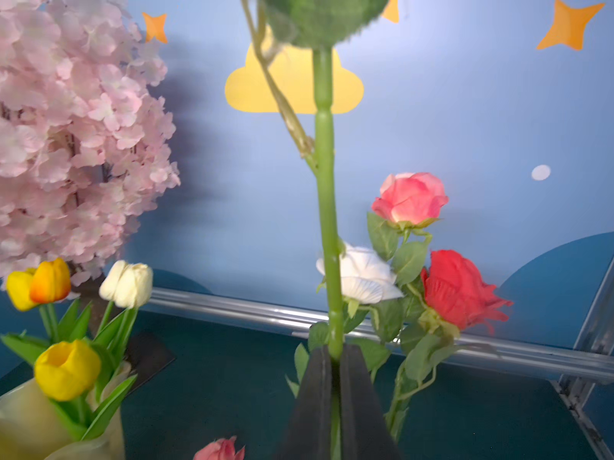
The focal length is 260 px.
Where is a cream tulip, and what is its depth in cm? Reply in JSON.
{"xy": [126, 286], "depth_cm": 29.4}
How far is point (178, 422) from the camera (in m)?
0.48
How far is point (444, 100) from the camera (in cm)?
40.1
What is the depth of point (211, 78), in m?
0.48
